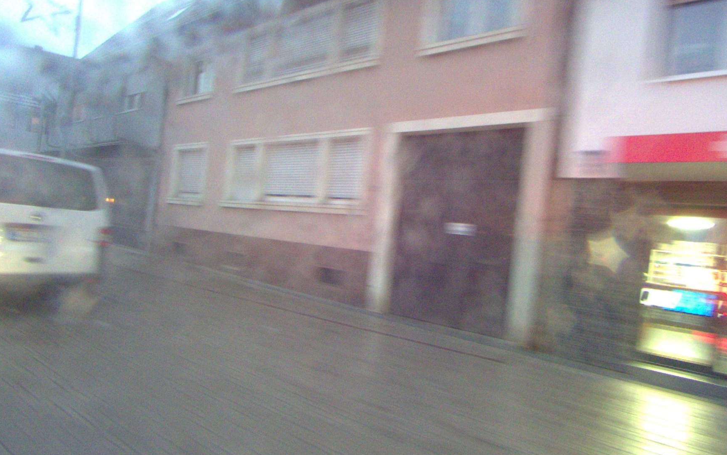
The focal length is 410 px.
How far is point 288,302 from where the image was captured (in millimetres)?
9072

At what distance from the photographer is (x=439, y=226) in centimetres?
776

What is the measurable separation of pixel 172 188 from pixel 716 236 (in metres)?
13.1

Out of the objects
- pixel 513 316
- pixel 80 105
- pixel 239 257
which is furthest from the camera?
pixel 80 105

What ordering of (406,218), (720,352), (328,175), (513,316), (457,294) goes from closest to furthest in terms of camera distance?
(720,352) → (513,316) → (457,294) → (406,218) → (328,175)

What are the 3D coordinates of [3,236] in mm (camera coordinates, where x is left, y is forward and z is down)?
(4300, 4922, 109)

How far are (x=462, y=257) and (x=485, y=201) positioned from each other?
1027 mm

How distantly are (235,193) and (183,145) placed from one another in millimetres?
2875

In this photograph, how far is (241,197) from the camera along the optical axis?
36.7ft

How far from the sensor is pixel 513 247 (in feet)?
22.7

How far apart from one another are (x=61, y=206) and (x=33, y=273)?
2.87ft

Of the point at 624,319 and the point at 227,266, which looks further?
the point at 227,266

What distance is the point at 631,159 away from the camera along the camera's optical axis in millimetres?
4957

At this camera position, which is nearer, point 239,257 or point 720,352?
point 720,352

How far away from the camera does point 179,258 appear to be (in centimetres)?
1244

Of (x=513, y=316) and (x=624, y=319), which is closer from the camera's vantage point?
(x=624, y=319)

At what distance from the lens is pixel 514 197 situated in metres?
6.98

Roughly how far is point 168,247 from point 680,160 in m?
12.8

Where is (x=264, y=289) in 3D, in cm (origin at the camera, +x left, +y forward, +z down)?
(233, 968, 141)

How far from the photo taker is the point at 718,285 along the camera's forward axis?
5456 mm

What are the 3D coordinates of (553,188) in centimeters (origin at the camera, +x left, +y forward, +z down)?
(-293, 642, -58)

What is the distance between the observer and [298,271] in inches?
373

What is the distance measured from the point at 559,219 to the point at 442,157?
7.99 feet
